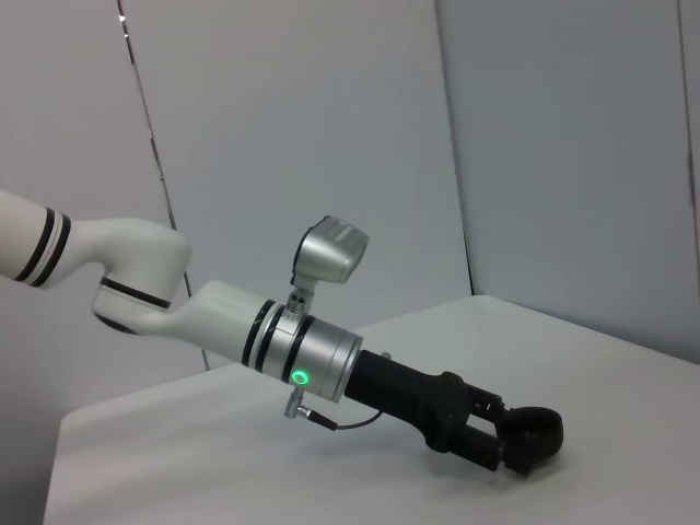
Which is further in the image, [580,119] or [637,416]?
[580,119]

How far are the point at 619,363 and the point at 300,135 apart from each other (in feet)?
1.535

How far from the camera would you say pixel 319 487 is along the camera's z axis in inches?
21.26

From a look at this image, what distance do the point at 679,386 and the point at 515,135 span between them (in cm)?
35.6

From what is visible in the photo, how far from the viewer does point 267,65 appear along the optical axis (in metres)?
0.825

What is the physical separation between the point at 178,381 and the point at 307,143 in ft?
1.137

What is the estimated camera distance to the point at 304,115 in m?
0.854

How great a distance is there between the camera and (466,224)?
975mm

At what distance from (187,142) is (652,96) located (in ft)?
1.684

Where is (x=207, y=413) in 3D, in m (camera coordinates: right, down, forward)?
(-0.164, 0.164, 0.727)

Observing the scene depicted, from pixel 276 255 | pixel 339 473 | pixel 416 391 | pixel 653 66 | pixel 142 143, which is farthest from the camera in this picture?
pixel 276 255

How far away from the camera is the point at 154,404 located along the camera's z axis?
0.782 m

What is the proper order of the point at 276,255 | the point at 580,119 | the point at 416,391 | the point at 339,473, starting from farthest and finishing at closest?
the point at 276,255 > the point at 580,119 > the point at 339,473 > the point at 416,391

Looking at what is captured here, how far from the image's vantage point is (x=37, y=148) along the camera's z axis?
2.449 ft

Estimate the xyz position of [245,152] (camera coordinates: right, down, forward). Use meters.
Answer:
(-0.140, -0.140, 0.833)

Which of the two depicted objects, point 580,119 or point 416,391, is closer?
point 416,391

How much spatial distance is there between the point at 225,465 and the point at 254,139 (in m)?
0.410

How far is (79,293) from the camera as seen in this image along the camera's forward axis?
788mm

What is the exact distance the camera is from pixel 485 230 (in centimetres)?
93.7

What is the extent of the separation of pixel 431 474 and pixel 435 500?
0.123 feet

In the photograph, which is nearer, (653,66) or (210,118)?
(653,66)

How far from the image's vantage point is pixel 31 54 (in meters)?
0.728

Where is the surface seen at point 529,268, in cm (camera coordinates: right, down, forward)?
(22.5, 0.6, 86.7)
